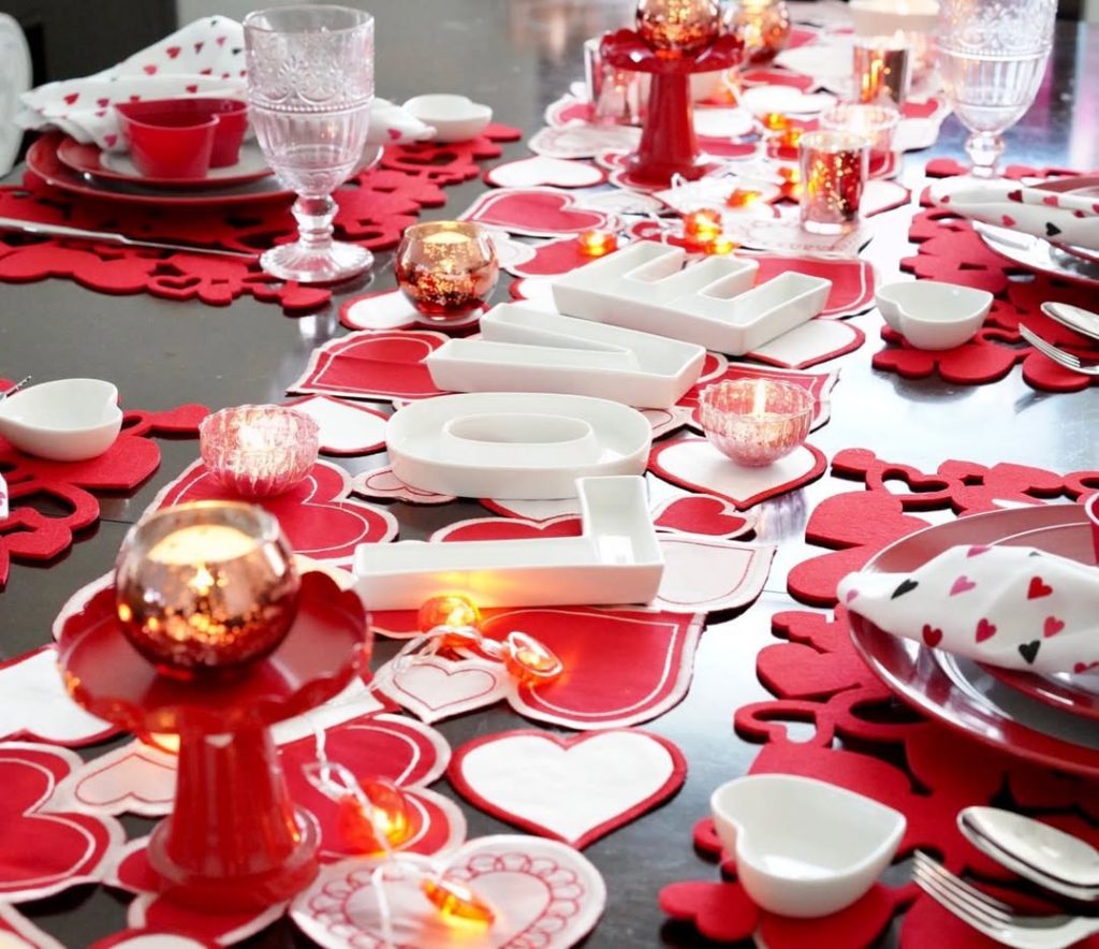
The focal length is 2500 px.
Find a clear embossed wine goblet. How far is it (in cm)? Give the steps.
Position in the image: (312, 125)
Edge pixels: (308, 8), (317, 280)
Size in the image = sqrt((317 - 308)**2 + (280 - 8)**2) = 272 px
Actual size ~ 17.2 cm
Distance = focal length * actual size / size in the image = 2500 * 17.2 / 272 = 158.1 cm
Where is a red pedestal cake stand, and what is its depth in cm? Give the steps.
Position in the image: (224, 743)
Edge pixels: (112, 588), (244, 908)
Size in the image = sqrt((244 - 112)**2 + (908 - 588)**2) = 346 px
Actual size ~ 14.2 cm
Distance = focal length * actual size / size in the image = 2500 * 14.2 / 346 = 102.6 cm
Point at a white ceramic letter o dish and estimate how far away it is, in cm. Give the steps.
Position in the image: (513, 443)
Edge pixels: (385, 446), (649, 441)
Size in the image = sqrt((649 - 385)**2 + (446 - 441)**2) = 264 px
Actual size ~ 14.0 cm
Distance = focal length * actual size / size in the image = 2500 * 14.0 / 264 = 132.6 cm
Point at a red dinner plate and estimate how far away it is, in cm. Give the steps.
Position in the image: (141, 194)
Edge pixels: (27, 166), (292, 196)
Size in the image = sqrt((292 - 27)**2 + (196 - 166)**2) = 267 px
Actual size ~ 18.0 cm
Distance = focal length * actual size / size in the image = 2500 * 18.0 / 267 = 168.5 cm
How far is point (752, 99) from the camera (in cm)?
196.2
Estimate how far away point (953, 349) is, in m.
1.478
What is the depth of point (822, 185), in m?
1.657
